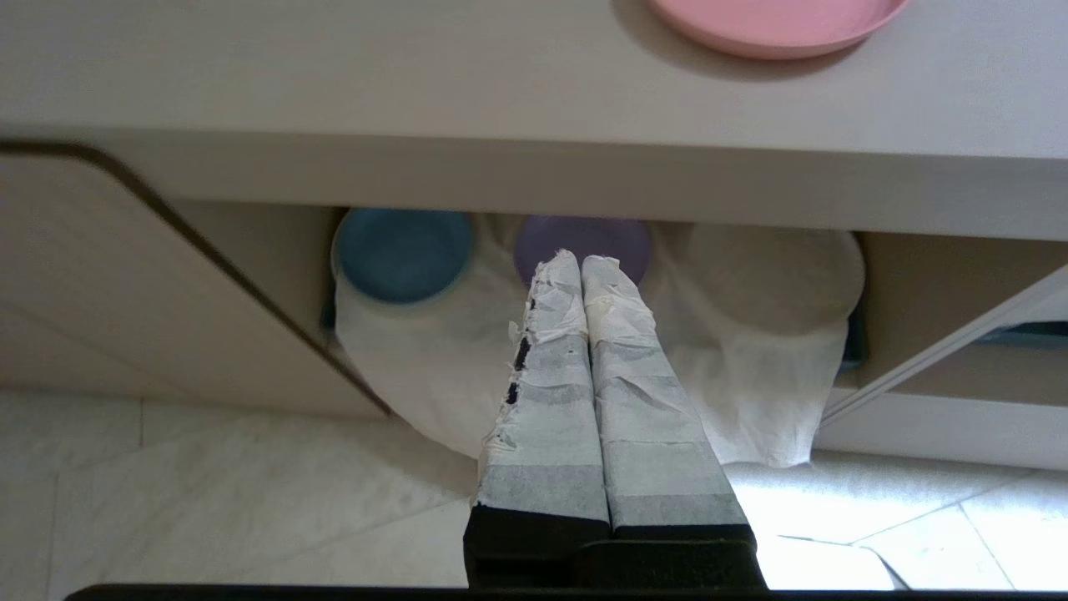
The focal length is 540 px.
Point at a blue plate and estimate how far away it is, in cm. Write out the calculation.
Pixel: (405, 254)
Edges: (337, 254), (468, 259)
Size in pixels = √((468 − 337)² + (259 − 254)²) = 131 px
Actual size ≈ 19.4 cm
Distance from the camera = focal length × actual size ÷ size in pixels = 540 × 19.4 ÷ 131 = 80.0 cm
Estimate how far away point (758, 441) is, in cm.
83.5
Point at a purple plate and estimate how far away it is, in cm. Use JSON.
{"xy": [584, 241], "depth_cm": 82.9}
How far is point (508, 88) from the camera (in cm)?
38.2
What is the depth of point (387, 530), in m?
1.118
